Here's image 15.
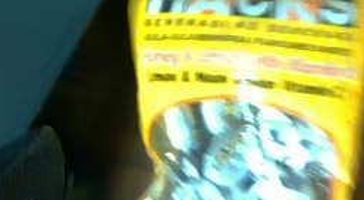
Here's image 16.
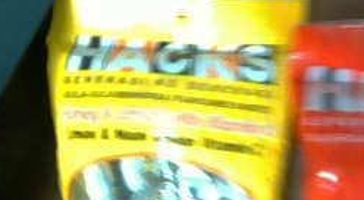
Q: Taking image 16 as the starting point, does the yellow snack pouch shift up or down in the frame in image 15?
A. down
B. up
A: B.
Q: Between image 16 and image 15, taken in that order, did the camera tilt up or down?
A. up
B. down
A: B.
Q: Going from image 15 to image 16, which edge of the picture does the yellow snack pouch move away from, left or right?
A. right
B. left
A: A.
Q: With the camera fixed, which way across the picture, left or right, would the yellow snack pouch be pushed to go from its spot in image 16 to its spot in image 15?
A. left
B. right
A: B.
